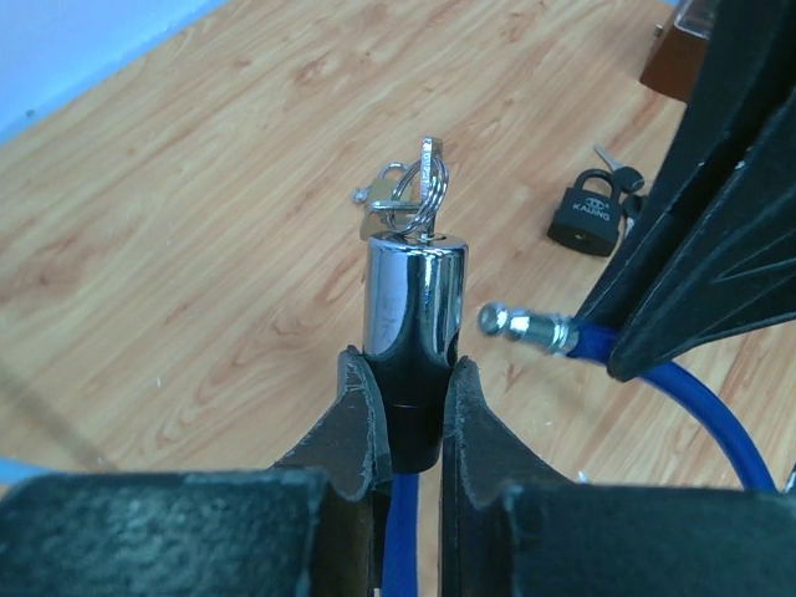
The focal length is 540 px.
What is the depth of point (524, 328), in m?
0.14
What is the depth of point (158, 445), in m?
0.38
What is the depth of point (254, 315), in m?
0.43
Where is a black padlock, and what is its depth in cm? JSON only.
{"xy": [585, 223], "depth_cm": 44.8}
